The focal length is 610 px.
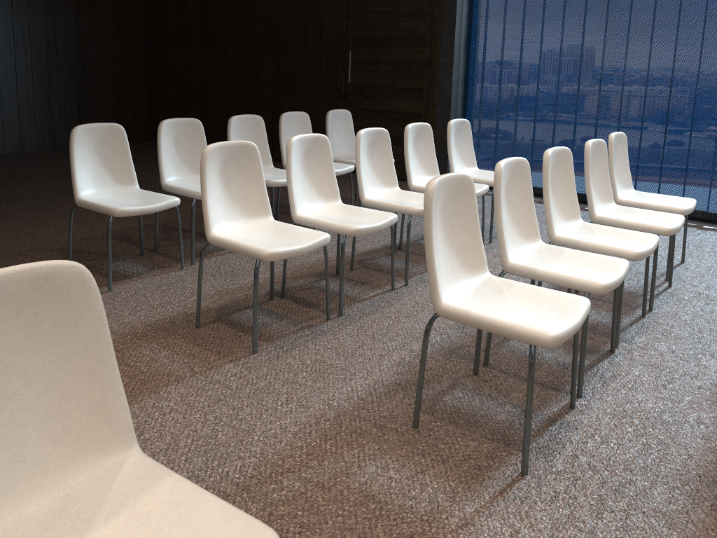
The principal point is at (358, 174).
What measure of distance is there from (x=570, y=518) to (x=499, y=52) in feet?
17.3

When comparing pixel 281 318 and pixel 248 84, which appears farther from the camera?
pixel 248 84

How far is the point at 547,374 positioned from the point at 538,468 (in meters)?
0.68

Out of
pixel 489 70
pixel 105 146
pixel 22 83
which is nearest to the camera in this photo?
pixel 105 146

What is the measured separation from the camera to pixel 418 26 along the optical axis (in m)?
6.77

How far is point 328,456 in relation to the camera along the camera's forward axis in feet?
6.74

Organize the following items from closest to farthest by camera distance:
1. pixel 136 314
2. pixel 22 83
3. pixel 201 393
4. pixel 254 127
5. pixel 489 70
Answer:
pixel 201 393 → pixel 136 314 → pixel 254 127 → pixel 489 70 → pixel 22 83

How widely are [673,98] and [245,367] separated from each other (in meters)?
4.64

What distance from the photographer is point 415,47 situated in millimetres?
6817

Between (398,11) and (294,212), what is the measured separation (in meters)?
4.17

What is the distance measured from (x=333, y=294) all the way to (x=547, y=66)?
3.78m

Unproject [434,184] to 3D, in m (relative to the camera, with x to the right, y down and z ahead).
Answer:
(0.27, 0.04, 2.20)

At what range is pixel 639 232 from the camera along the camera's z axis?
3.25 m

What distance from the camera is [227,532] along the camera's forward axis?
1079 millimetres

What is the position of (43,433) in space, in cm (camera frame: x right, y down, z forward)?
(-61, 50, 119)

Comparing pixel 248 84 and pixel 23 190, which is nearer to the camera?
pixel 23 190

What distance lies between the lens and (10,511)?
3.64ft

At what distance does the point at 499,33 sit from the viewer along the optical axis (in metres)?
6.44

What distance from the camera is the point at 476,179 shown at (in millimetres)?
4729

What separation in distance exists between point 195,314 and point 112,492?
203cm

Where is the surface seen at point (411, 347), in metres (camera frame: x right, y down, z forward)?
(0.25, 0.81, 2.88)

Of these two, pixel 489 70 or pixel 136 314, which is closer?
pixel 136 314

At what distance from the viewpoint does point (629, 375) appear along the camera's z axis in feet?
8.77
